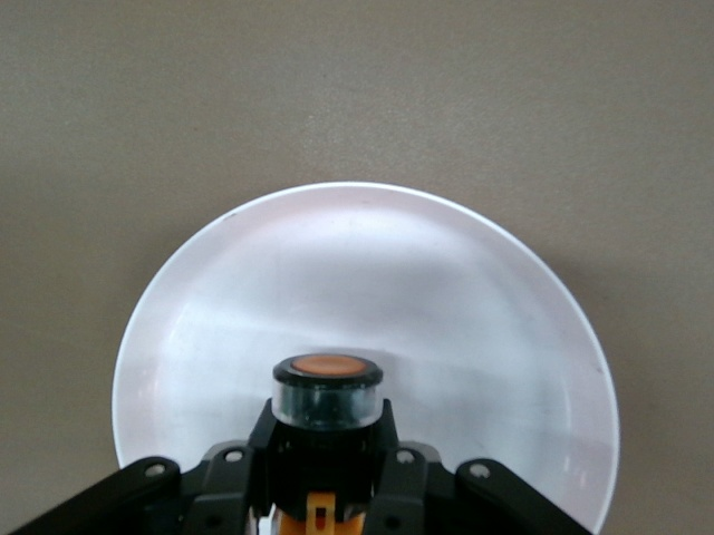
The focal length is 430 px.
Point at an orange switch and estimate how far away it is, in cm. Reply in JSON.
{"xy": [327, 390], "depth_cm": 12.9}
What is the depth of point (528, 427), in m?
0.159
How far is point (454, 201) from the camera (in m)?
0.163
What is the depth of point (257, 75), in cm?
16.7
